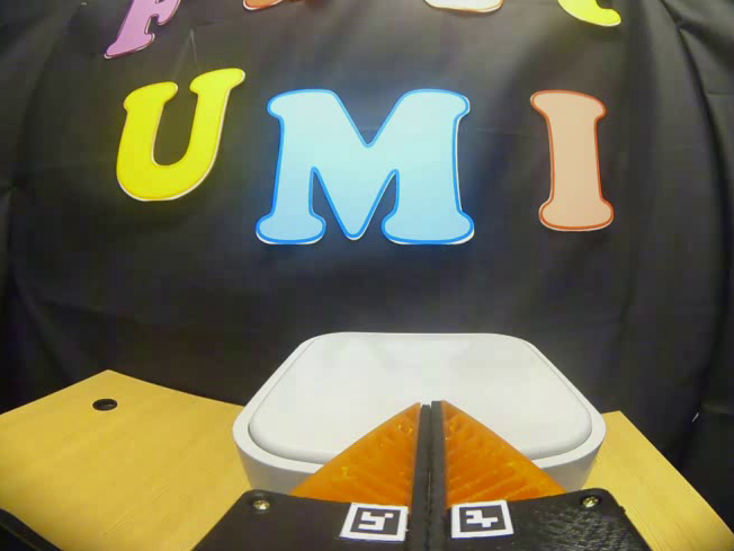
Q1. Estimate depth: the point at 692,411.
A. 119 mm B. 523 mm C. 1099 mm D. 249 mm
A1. B

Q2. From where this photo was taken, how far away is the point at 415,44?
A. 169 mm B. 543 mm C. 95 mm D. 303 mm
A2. B

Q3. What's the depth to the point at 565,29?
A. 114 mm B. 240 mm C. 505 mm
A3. C

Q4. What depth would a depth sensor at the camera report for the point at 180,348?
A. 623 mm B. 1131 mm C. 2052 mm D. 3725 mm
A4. A

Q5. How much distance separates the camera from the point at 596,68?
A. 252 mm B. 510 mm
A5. B

